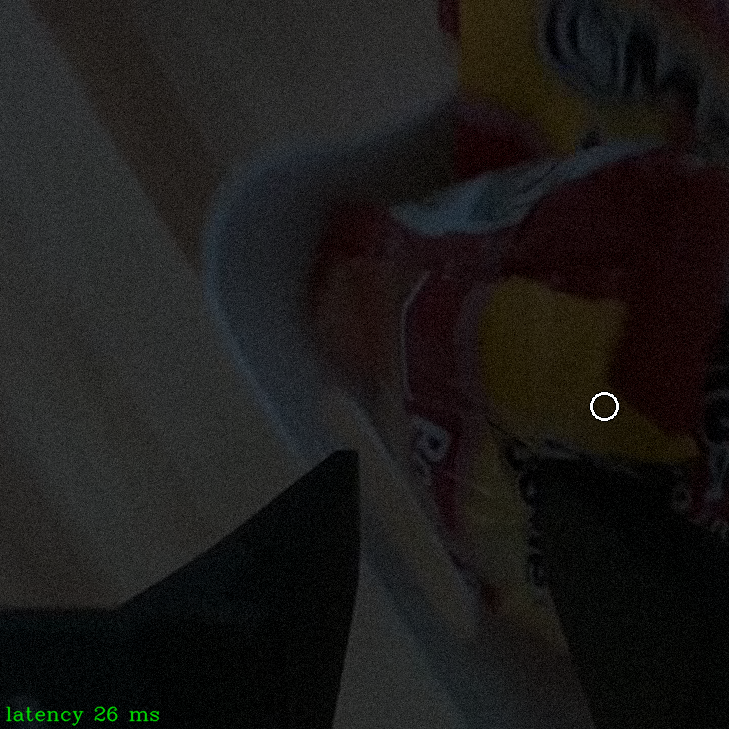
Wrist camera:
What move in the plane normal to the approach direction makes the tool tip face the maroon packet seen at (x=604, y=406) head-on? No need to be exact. Right 1 inch / up 1 inch.
